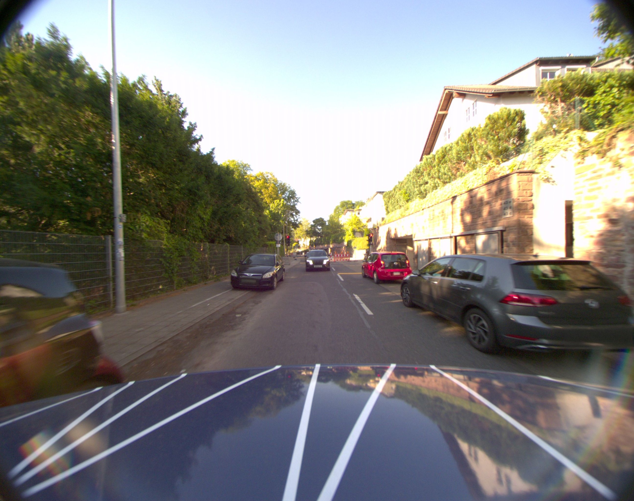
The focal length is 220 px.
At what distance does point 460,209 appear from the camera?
387 inches

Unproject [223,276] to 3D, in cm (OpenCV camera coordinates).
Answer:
(-528, 130, 1242)

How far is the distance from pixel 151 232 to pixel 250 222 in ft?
40.2

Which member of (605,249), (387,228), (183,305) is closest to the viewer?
(605,249)

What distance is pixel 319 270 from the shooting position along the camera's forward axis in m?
16.3

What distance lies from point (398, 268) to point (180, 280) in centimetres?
914

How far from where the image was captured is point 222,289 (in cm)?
974

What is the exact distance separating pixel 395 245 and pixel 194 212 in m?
16.1

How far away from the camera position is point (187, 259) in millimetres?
9298

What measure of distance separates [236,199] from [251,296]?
8349 mm

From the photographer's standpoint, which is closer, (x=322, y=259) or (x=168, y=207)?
(x=168, y=207)

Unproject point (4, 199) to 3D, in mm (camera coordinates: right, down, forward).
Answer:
(-7628, -1311, 5418)

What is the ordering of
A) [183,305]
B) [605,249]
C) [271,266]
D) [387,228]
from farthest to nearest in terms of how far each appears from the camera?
[387,228] > [271,266] > [183,305] > [605,249]

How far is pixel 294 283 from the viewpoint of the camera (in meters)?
11.7

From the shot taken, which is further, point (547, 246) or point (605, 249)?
point (547, 246)

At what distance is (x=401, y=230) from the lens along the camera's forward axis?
1685 cm

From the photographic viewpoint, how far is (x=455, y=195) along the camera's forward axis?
1169cm

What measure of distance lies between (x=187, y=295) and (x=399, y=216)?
57.4 ft

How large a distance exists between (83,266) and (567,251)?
15.4 m

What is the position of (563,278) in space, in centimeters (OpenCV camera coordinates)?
(310, 33, 281)

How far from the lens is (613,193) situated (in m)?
4.66

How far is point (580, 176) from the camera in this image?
17.4 ft

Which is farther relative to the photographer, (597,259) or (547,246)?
(547,246)
